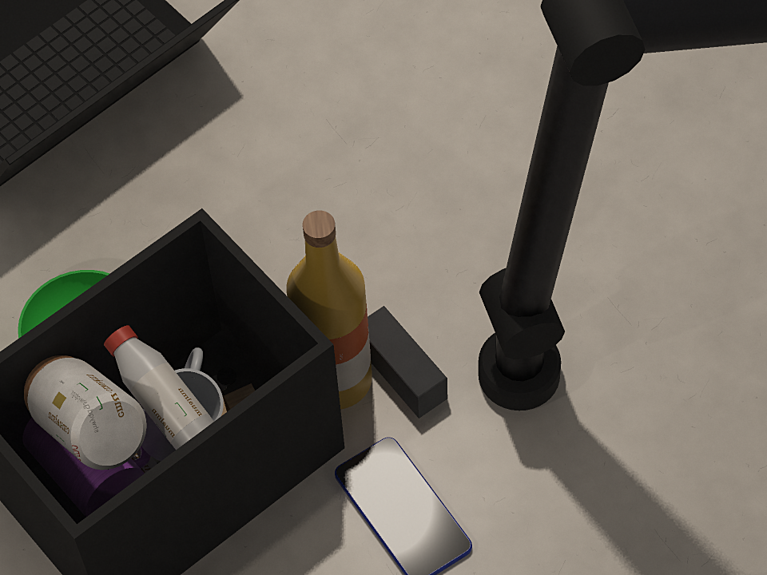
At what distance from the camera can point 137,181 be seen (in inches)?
96.20

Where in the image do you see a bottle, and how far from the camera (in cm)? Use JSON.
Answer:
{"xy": [334, 304], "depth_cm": 212.4}

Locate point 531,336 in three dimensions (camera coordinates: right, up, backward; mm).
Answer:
(144, -48, -2165)

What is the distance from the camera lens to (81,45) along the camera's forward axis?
252.3 cm

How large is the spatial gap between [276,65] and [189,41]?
11.7cm

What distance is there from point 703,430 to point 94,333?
2.041 feet

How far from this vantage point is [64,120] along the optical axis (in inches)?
89.49

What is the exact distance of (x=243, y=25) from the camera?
2.546 m

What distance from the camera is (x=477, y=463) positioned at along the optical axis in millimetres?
2259

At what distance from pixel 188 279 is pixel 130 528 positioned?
0.933ft

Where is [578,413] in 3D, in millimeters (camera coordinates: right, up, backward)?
(199, -129, -2284)

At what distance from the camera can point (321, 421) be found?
218.6 centimetres

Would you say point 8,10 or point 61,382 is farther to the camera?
point 8,10

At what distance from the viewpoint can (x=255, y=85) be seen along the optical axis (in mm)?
2503

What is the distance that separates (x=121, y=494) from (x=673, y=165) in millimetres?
763

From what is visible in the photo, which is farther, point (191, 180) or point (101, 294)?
point (191, 180)

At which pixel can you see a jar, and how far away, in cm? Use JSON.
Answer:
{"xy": [85, 412], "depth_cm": 202.0}

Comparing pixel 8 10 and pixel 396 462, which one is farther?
pixel 8 10

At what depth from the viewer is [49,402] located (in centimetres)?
207.1
